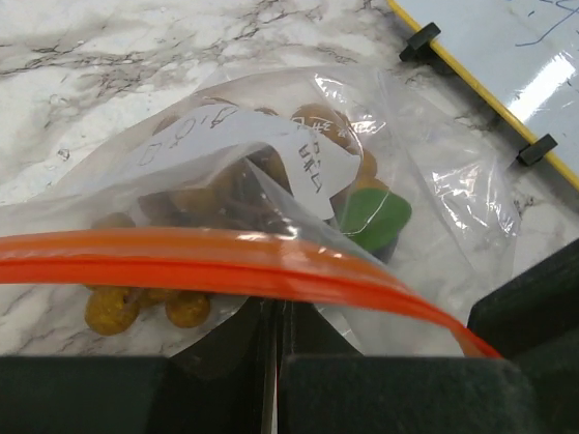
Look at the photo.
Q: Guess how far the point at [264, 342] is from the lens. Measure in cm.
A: 8.6 centimetres
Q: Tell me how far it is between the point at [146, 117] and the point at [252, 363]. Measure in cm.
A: 25.1 centimetres
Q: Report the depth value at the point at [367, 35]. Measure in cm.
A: 41.4 centimetres
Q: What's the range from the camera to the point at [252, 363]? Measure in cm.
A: 7.4 centimetres
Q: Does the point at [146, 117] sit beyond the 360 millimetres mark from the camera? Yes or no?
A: No
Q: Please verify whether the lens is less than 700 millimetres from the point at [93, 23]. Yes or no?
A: Yes
